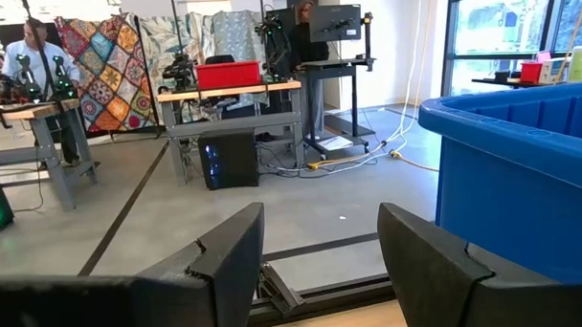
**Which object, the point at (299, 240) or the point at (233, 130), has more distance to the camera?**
Farther: the point at (233, 130)

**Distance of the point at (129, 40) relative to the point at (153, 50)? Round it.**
About 1 foot.

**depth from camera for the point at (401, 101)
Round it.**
17 feet from the camera.

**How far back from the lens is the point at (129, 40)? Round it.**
Approximately 15 feet.

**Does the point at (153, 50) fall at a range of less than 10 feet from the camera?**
nope

